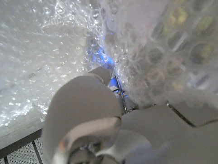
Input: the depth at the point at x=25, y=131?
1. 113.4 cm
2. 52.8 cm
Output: 1.
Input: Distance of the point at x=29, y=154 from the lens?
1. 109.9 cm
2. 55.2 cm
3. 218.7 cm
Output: 1.
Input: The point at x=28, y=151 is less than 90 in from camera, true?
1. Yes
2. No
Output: 1.
